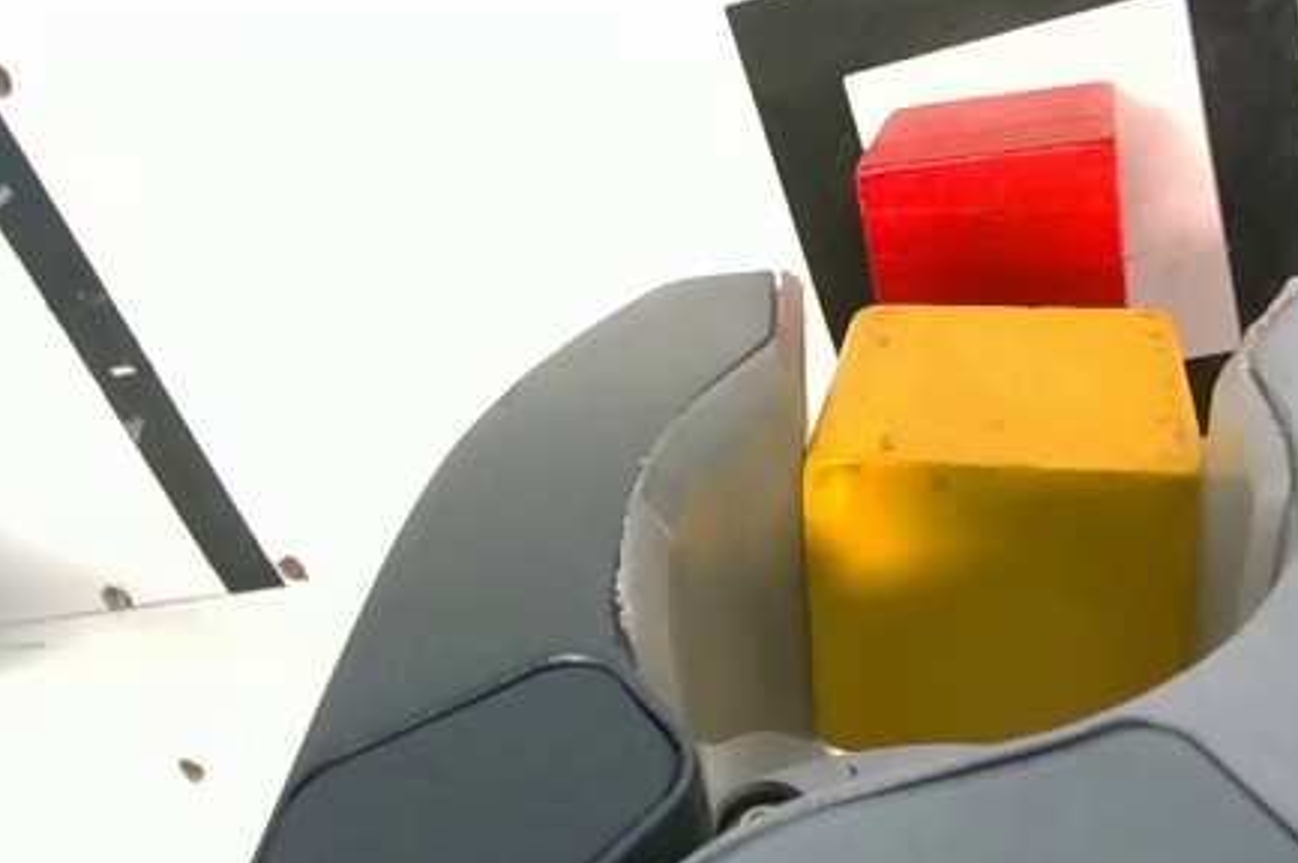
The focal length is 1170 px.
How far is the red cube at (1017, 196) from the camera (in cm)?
18.2
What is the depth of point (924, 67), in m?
0.214
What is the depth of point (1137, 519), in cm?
11.0
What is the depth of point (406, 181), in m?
0.248
